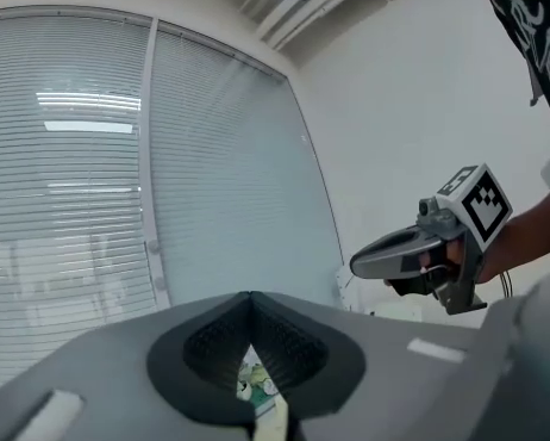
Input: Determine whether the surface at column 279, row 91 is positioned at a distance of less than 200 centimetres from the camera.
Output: Yes
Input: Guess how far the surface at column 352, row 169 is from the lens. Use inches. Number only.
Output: 49
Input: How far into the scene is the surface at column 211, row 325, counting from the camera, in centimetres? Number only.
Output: 7
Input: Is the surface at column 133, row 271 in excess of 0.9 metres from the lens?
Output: No
